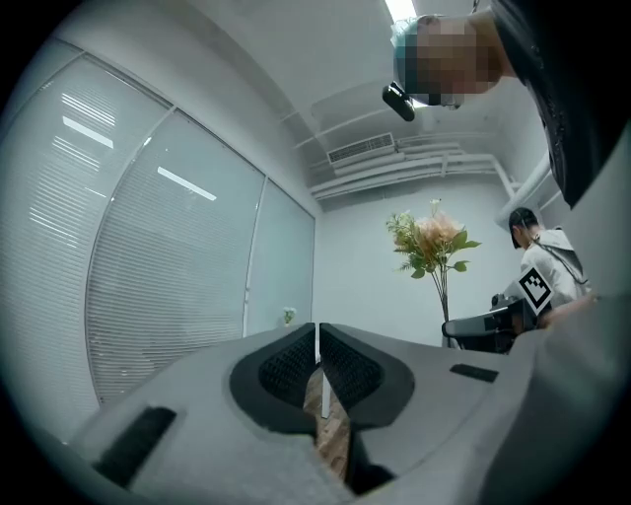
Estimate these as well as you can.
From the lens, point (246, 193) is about 62.2 cm away.
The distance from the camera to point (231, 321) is 55.3 cm.
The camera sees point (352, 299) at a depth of 105.8 cm.
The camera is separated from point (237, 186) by 57.5 cm.
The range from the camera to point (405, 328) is 90.2 cm.
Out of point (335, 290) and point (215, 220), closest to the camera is point (215, 220).
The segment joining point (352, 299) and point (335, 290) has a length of 14.2 cm.
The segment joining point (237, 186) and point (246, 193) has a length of 5.7 cm.
